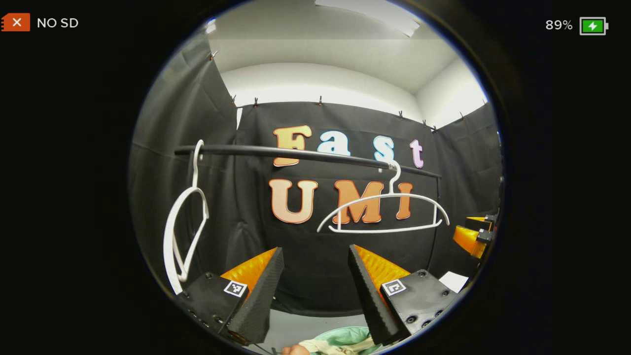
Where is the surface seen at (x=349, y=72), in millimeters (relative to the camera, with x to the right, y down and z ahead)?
(480, -1675, 1644)

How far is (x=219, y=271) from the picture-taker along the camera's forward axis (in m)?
0.695

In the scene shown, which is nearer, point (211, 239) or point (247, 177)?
point (211, 239)

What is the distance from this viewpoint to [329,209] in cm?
92.1

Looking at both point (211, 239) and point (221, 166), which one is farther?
point (221, 166)

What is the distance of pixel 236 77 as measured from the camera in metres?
1.403

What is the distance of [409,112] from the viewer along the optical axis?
1.708 metres

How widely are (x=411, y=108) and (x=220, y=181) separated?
2.501 metres

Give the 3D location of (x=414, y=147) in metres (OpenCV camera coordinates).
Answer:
(0.792, -0.290, 1.040)

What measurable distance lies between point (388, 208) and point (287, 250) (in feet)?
2.413

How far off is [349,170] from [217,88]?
107.2 centimetres

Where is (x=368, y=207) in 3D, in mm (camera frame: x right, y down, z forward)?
(346, 197, 941)

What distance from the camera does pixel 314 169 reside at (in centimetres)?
94.7

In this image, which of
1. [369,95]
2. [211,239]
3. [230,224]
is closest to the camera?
[211,239]

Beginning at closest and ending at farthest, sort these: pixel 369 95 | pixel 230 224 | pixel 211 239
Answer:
1. pixel 211 239
2. pixel 230 224
3. pixel 369 95

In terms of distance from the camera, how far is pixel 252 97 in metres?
1.166

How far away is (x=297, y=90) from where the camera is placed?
1.441 metres

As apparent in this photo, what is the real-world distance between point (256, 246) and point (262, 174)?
1.845ft

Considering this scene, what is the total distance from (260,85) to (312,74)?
2.104ft

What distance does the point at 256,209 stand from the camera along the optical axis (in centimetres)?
99.9

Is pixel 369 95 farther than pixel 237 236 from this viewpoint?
Yes

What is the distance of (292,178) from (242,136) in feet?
1.934

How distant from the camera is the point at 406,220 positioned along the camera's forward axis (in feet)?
3.132
